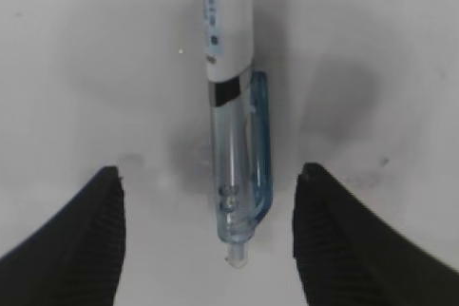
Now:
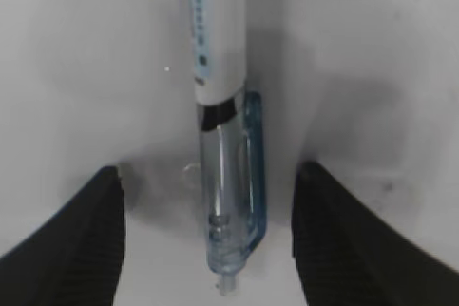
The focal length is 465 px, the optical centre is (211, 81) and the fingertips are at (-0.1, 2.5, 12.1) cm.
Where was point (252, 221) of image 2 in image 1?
[259, 194]
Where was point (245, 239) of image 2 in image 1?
[253, 210]
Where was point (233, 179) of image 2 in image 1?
[241, 152]
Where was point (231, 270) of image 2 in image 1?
[240, 240]
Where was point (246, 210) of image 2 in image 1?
[254, 183]
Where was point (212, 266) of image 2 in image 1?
[222, 236]
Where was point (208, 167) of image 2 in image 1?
[218, 140]
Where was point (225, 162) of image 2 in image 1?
[234, 136]
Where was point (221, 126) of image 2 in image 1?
[231, 102]
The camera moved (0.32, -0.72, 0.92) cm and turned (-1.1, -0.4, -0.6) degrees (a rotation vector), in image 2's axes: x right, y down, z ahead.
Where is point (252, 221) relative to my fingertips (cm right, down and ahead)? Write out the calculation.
Same point in image 1: (259, 194)
Lens distortion: small
Corrected for the turn = (259, 194) rotated by (1.1, 0.4, 0.6) degrees = (261, 185)
Shift in y = 185 - 221 = -36 px
Pixels from centre = 185 - 81 = 104 px
Depth = (focal length * move down - pixels from centre * move ahead) / shift = (465 * (-0.72) - 104 * 0.92) / (-36) = (-334.8 - 95.68) / (-36) = -430.48 / (-36) = 12.0 cm
Right of the camera = (x - centre x) * depth / focal length = (252 - 211) * 12.0 / 465 = 1.1 cm
Down from the camera = (y - centre y) * depth / focal length = (221 - 81) * 12.0 / 465 = 3.6 cm
Offset = (right, down, depth) - fingertips = (1.1, 3.6, 12.0) - (-0.1, 2.5, 12.1) = (1.2, 1.1, -0.1) cm
If I closed now, would that point be between the fingertips? yes
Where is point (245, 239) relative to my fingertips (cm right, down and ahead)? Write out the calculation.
Same point in image 1: (253, 210)
Lens distortion: small
Corrected for the turn = (253, 210) rotated by (1.1, 0.4, 0.6) degrees = (255, 201)
Shift in y = 201 - 239 = -38 px
Pixels from centre = 201 - 81 = 120 px
Depth = (focal length * move down - pixels from centre * move ahead) / shift = (465 * (-0.72) - 120 * 0.92) / (-38) = (-334.8 - 110.4) / (-38) = -445.2 / (-38) = 11.7 cm
Right of the camera = (x - centre x) * depth / focal length = (245 - 211) * 11.7 / 465 = 0.9 cm
Down from the camera = (y - centre y) * depth / focal length = (239 - 81) * 11.7 / 465 = 4.0 cm
Offset = (right, down, depth) - fingertips = (0.9, 4.0, 11.7) - (-0.1, 2.5, 12.1) = (1.0, 1.5, -0.4) cm
If I closed now, would that point be between the fingertips? maybe
